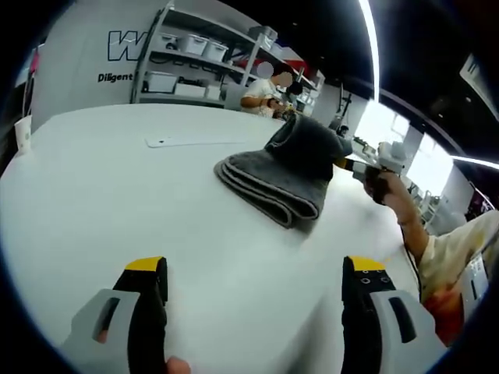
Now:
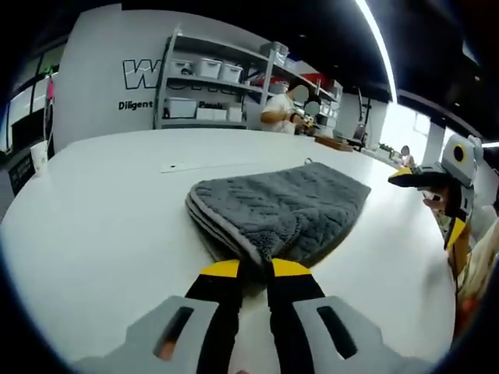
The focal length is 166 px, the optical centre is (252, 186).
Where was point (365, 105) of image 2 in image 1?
[345, 99]
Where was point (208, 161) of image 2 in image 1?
[194, 139]
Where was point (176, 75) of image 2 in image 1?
[161, 49]
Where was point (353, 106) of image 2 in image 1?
[332, 97]
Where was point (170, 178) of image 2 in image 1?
[160, 153]
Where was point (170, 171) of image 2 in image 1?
[159, 146]
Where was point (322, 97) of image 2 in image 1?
[303, 84]
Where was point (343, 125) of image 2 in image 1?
[319, 113]
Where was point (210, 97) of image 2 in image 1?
[191, 73]
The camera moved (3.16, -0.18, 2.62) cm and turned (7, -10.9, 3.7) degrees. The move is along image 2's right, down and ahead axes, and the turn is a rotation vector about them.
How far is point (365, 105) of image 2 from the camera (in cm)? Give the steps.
Match in image 1: (345, 99)
Lens distortion: too large to triangulate
Estimated depth ≈ 163.5 cm
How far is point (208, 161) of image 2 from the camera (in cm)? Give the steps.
Match in image 1: (194, 139)
Lens distortion: too large to triangulate
Estimated depth ≈ 38.4 cm
